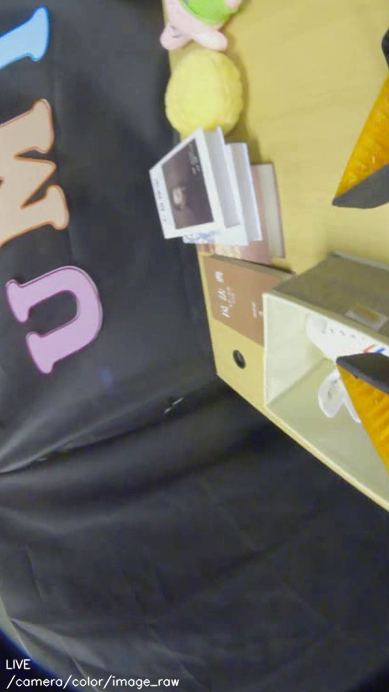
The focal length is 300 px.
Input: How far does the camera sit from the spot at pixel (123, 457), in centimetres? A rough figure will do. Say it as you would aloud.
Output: ninety-seven centimetres
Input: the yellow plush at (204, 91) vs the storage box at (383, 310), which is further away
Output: the yellow plush
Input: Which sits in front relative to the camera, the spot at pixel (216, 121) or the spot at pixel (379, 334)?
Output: the spot at pixel (379, 334)
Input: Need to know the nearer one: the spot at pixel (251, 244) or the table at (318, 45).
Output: the table at (318, 45)
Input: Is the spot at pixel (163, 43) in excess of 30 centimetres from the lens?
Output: yes
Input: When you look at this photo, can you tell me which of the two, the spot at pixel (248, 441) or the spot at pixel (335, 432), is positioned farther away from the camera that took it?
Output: the spot at pixel (248, 441)
